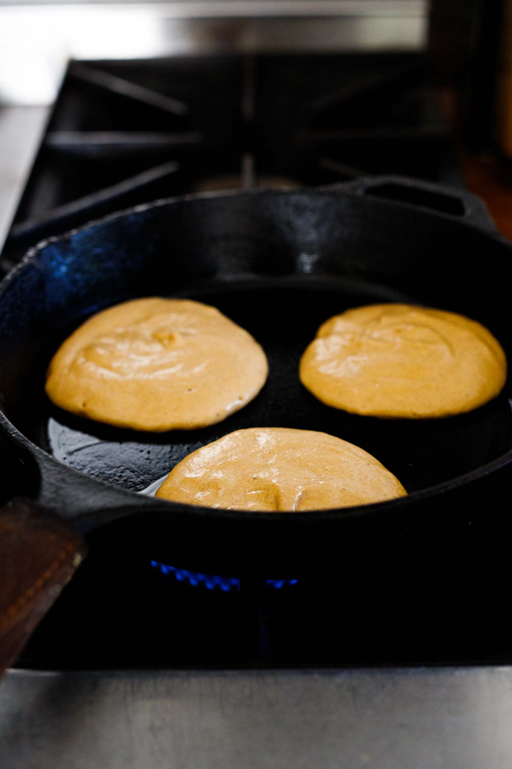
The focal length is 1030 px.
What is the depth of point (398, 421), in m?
0.58
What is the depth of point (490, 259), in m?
0.63
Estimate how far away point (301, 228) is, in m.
0.70
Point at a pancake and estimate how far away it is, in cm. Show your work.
Pixel: (280, 474)
Edge pixels: (170, 474), (400, 483)
Apparent size = sqrt((400 - 170)^2 + (483 - 474)^2) = 230 px
Actual size: about 11.5 cm
Distance = focal length * actual size / apparent size = 1030 * 11.5 / 230 = 51.5 cm
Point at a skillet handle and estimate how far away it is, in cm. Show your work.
Pixel: (422, 198)
Edge pixels: (324, 187), (490, 215)
Apparent size = sqrt((490 - 324)^2 + (215 - 187)^2) = 168 px
Actual size: about 11.0 cm
Distance = focal length * actual size / apparent size = 1030 * 11.0 / 168 = 67.4 cm
